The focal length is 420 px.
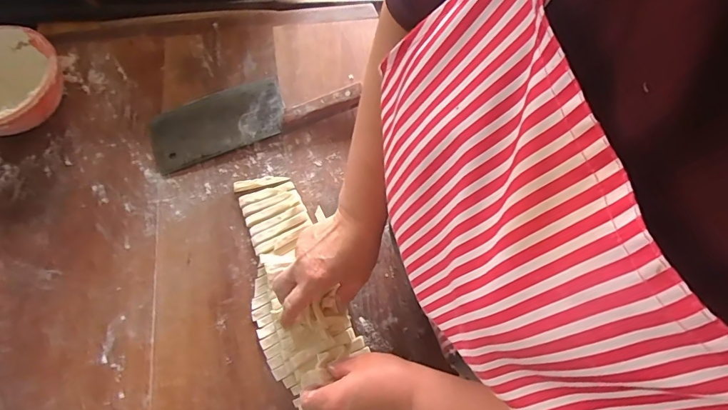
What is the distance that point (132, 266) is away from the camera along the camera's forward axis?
0.505 meters

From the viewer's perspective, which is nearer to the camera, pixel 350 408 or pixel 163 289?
pixel 350 408

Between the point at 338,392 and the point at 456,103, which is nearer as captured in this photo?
the point at 456,103

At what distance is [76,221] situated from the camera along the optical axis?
528mm

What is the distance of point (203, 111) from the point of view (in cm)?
57.8

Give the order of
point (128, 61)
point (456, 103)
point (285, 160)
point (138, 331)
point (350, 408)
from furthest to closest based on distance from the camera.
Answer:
point (128, 61) > point (285, 160) > point (138, 331) > point (350, 408) > point (456, 103)

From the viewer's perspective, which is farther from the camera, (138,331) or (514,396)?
(138,331)

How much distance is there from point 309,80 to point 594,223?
505 mm

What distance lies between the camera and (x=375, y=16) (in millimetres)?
649

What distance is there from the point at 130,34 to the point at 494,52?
65.4 cm

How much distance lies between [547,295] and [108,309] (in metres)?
0.492

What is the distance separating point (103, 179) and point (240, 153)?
0.603ft

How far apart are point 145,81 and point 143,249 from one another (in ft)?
0.868

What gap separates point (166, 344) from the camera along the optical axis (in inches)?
18.60

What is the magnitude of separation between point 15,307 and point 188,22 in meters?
0.462

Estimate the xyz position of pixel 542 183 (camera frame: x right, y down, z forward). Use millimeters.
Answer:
(75, -9, 175)

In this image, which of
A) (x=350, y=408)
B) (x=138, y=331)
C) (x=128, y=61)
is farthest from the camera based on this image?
(x=128, y=61)

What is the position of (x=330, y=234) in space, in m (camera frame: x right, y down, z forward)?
(-0.033, 0.030, 0.418)

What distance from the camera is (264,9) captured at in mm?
677

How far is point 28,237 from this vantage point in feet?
1.710

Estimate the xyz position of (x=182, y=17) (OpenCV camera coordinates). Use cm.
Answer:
(-29.1, -30.0, 67.1)

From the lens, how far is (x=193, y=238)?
516mm

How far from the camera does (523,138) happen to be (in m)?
0.179
